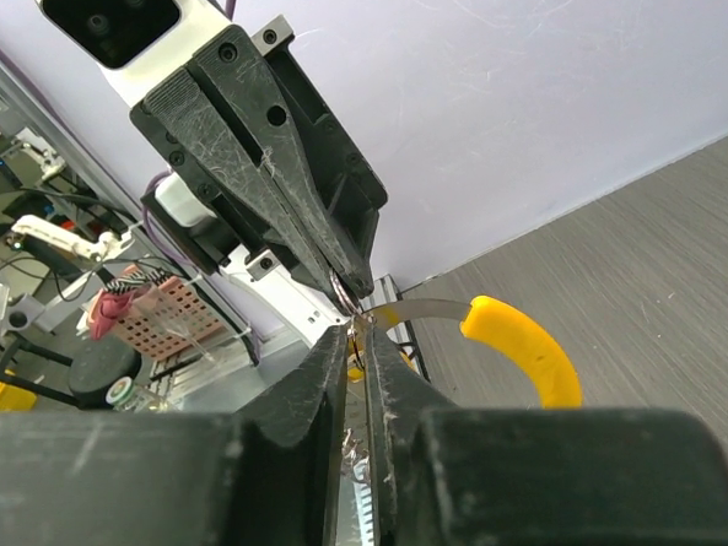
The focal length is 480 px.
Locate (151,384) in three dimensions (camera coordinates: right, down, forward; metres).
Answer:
(-0.459, 0.241, 1.032)

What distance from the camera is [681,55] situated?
0.75 m

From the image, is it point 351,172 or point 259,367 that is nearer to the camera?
point 351,172

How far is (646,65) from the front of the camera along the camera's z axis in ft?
2.46

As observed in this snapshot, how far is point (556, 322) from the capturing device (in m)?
0.67

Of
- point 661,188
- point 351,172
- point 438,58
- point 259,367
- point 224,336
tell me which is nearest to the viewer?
point 351,172

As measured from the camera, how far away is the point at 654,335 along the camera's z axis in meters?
0.58

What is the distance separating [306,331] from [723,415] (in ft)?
1.47

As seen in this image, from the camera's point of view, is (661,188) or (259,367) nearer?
(661,188)

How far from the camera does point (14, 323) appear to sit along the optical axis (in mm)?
702

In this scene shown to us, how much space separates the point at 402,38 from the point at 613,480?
0.74 m

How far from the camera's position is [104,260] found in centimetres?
76.7

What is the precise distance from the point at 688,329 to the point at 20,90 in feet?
2.93

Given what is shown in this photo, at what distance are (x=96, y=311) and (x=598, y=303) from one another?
911 mm

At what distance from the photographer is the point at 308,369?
0.10 metres

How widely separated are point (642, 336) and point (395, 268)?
17.31 inches

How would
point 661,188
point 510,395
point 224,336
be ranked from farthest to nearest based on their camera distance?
point 224,336 → point 661,188 → point 510,395

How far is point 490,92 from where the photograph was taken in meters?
0.74

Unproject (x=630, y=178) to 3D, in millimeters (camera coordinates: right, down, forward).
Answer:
(450, -160, 812)

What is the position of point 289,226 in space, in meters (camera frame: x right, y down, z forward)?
(-0.027, -0.017, 0.175)

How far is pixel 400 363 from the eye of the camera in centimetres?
10.8

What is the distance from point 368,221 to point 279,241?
1.65 inches

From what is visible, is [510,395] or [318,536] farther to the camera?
[510,395]
